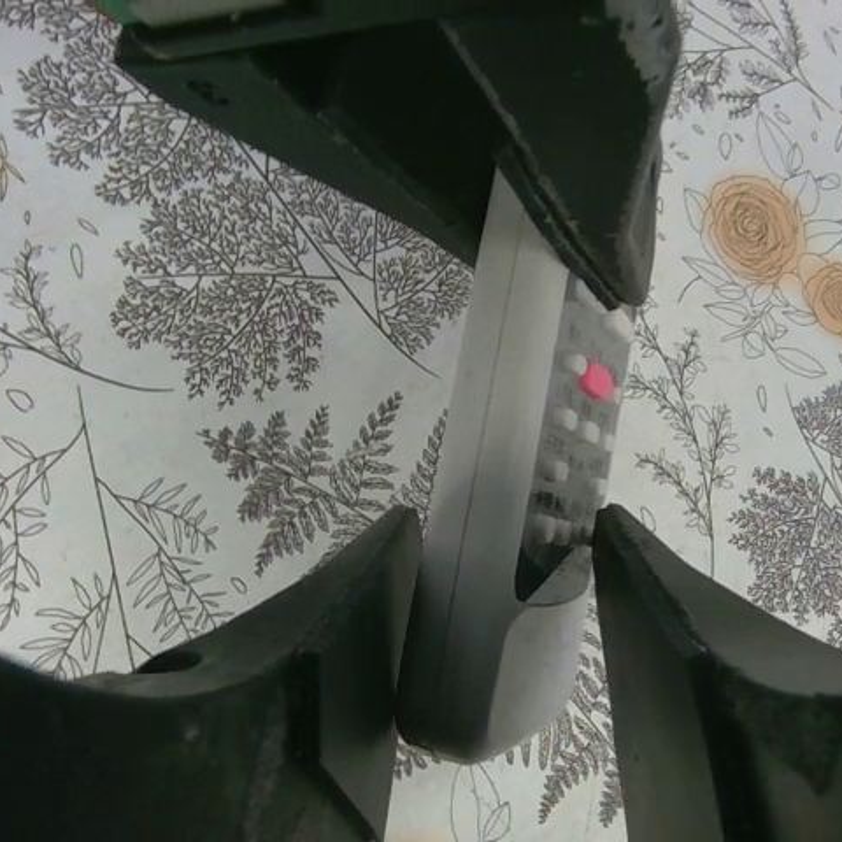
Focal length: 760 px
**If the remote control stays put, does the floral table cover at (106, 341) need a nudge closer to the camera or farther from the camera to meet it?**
Closer.

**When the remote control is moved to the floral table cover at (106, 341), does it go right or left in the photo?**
Left.

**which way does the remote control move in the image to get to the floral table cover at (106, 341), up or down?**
Up.

